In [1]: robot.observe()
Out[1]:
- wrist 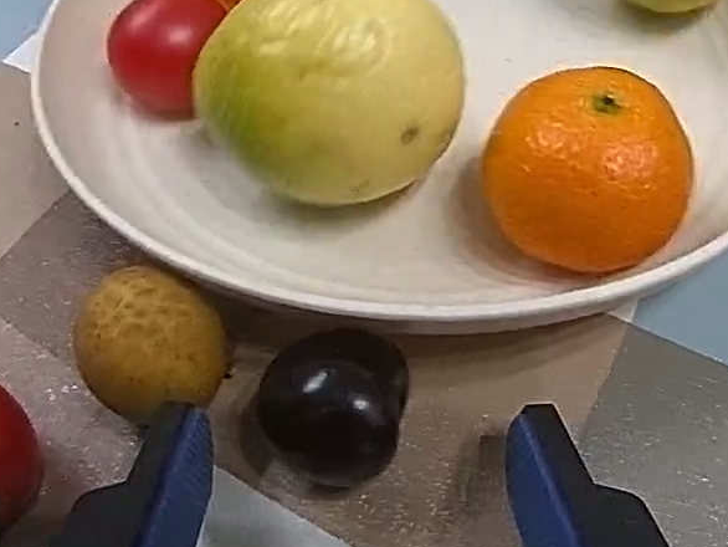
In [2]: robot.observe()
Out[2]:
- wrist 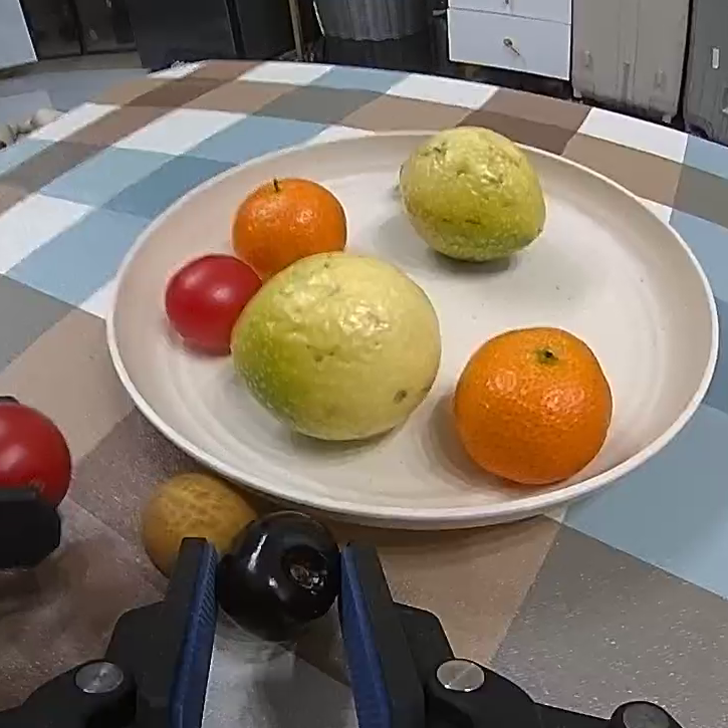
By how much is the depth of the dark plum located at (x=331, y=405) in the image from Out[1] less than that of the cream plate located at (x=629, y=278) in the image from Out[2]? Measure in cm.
8.0 cm.
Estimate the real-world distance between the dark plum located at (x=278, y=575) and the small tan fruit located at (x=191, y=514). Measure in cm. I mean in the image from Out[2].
2.8 cm.
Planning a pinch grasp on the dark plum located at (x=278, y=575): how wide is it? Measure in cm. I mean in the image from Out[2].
2.4 cm.
